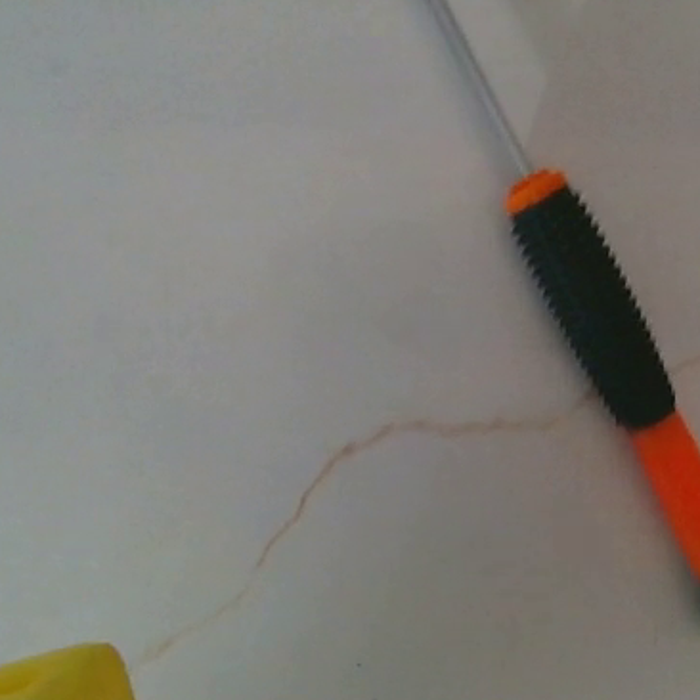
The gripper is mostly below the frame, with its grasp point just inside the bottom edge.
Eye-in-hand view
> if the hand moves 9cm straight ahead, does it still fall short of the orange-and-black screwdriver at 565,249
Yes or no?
No.
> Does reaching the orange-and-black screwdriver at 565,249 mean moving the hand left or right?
right
